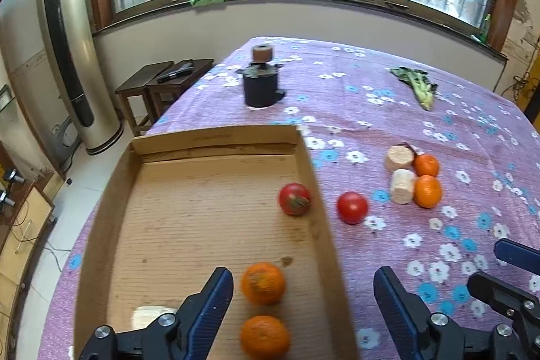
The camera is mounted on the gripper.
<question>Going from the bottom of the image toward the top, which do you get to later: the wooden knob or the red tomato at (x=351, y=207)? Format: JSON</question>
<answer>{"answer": "the wooden knob"}</answer>
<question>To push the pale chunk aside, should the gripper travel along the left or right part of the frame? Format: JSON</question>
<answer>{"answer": "left"}</answer>
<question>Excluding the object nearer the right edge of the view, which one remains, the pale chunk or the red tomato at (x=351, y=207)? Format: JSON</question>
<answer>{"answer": "the pale chunk"}</answer>
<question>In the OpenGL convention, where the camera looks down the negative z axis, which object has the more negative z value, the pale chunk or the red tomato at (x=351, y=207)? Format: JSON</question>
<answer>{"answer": "the red tomato"}</answer>
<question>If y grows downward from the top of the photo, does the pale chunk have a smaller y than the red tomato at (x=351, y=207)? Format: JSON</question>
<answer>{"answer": "no"}</answer>
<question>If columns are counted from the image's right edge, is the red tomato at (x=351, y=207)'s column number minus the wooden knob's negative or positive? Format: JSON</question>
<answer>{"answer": "negative"}</answer>
